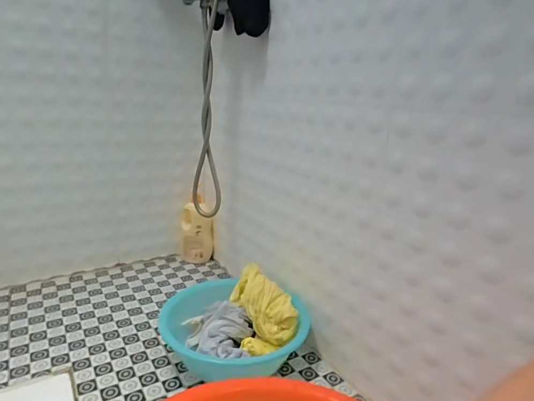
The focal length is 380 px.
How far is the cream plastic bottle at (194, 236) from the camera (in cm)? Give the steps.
Edges: (191, 202), (191, 263)
True size ≈ 19.2 cm
Size in pixels = 263 - 202 = 61 px
Depth = focal length × true size / size in pixels = 380 × 19.2 / 61 = 119.6 cm
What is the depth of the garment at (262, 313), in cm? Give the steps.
Edges: (254, 263), (254, 355)
True size ≈ 20.5 cm
Size in pixels = 355 - 263 = 92 px
Depth = focal length × true size / size in pixels = 380 × 20.5 / 92 = 84.7 cm
